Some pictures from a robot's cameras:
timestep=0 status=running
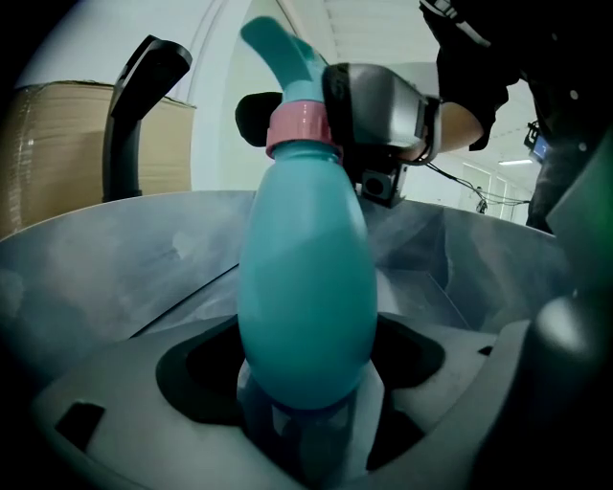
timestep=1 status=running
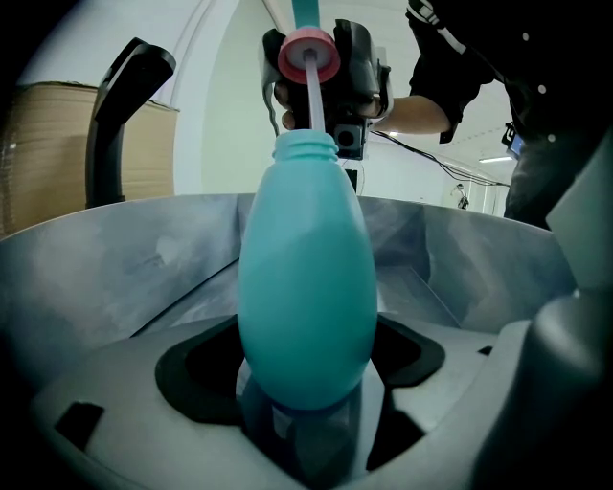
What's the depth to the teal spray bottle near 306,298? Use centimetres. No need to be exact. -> 6 centimetres.
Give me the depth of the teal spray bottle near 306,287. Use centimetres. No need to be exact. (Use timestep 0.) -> 5 centimetres.
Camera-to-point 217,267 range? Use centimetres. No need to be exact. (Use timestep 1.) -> 22 centimetres.
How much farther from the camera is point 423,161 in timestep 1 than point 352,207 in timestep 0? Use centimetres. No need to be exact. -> 179 centimetres.
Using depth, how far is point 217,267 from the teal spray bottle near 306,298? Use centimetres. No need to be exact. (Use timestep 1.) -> 22 centimetres.
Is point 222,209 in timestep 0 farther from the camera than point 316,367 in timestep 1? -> Yep.
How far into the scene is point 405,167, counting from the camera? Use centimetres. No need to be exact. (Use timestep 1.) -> 197 centimetres.
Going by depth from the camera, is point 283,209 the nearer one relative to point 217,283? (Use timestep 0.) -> Yep.
